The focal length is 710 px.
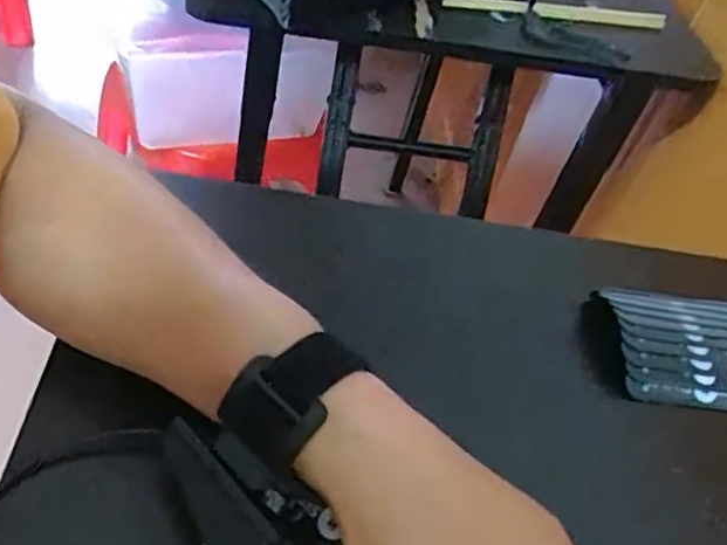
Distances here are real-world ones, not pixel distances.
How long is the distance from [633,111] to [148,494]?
608 mm

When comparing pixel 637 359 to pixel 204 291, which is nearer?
pixel 204 291

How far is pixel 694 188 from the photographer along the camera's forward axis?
80.8cm

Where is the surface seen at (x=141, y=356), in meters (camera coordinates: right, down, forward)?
(-0.097, 0.037, 0.299)

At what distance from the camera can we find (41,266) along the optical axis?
0.303m

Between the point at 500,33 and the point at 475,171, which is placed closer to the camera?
the point at 500,33

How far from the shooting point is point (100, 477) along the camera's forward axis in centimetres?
30.6

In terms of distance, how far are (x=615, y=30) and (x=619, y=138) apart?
11.1cm

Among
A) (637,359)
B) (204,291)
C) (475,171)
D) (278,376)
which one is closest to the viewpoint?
(278,376)

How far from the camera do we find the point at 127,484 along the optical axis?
0.999 ft

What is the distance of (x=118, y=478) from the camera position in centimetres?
30.5

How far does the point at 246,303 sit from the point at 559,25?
52.5cm

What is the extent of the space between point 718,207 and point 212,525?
69.4cm

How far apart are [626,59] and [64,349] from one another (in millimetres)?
537

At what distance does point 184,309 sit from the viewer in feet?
0.910

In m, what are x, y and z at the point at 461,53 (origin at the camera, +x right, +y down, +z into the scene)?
(0.083, -0.190, 0.638)

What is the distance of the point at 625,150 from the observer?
0.786 metres

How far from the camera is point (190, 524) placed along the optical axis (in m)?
0.299

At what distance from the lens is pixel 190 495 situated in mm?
299

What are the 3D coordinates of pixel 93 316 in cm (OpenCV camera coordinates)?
(-11.9, 1.9, 29.9)

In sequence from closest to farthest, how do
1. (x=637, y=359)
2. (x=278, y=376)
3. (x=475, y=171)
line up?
1. (x=278, y=376)
2. (x=637, y=359)
3. (x=475, y=171)

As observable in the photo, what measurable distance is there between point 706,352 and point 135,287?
0.302 m
